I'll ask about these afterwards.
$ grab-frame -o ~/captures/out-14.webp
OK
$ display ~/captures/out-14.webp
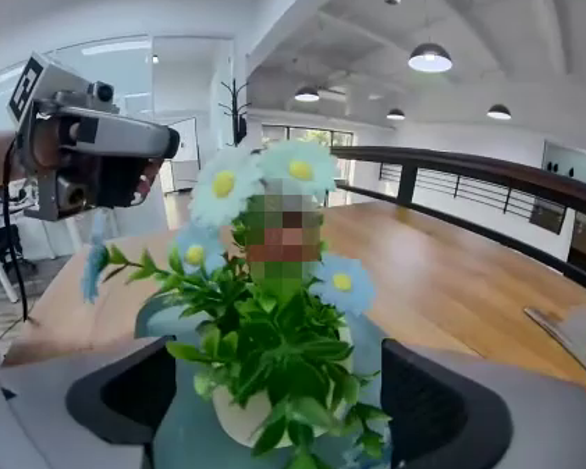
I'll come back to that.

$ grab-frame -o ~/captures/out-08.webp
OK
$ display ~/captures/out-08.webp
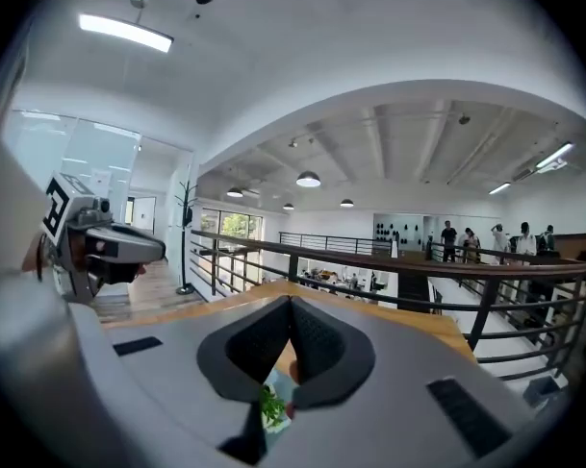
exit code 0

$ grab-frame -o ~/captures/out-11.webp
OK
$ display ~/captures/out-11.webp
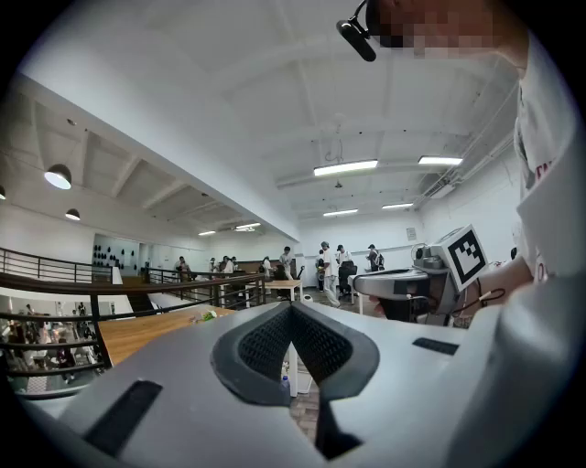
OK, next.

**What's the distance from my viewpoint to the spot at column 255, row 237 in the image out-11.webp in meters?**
6.323 m

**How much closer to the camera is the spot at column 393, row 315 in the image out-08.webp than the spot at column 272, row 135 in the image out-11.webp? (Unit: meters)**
1.821 m

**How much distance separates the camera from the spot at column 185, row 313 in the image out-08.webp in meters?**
0.434 m

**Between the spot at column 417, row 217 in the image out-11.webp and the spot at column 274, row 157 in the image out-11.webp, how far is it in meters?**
6.679 m

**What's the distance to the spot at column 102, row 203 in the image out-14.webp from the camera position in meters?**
0.156 m

